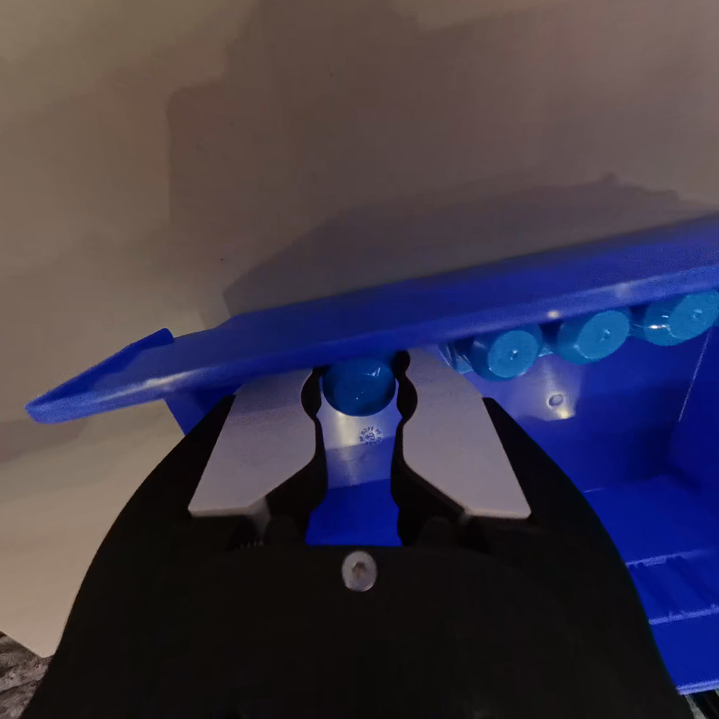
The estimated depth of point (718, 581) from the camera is 17 centimetres.
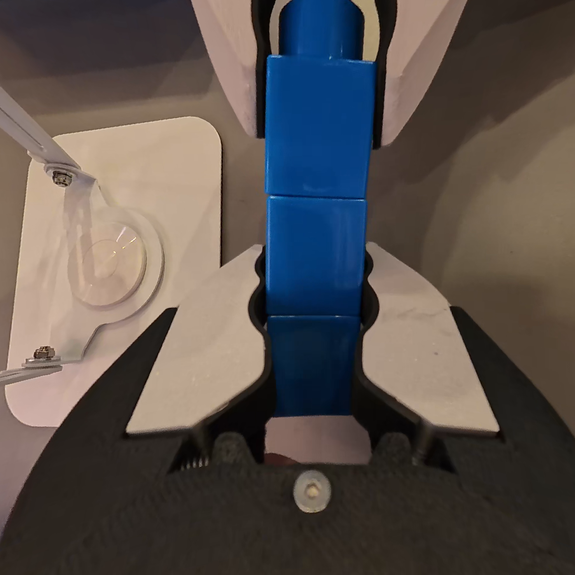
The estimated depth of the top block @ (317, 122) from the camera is 9 centimetres.
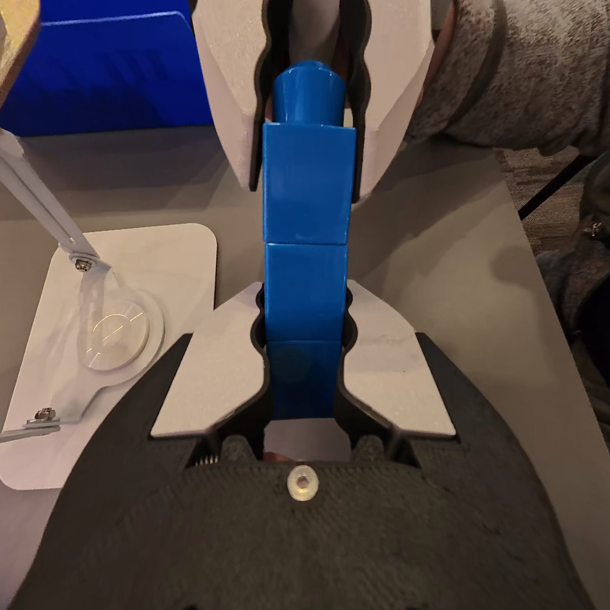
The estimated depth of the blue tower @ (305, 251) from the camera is 9 centimetres.
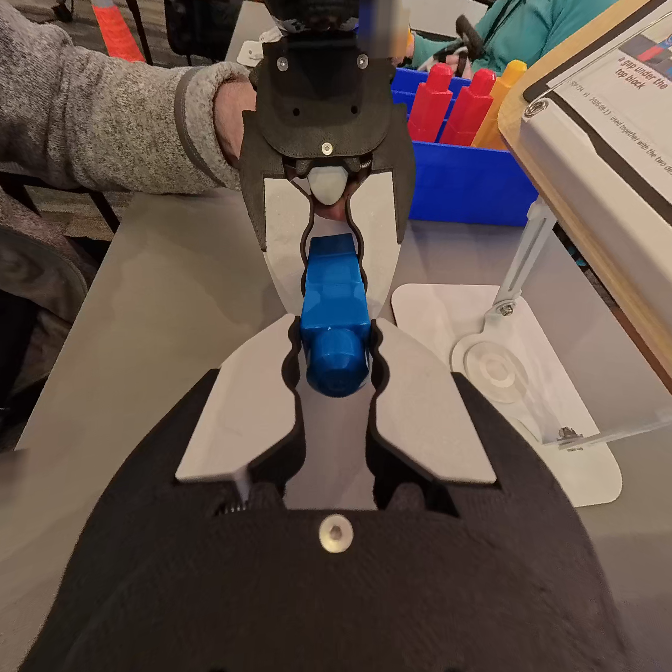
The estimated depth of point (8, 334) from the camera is 25 centimetres.
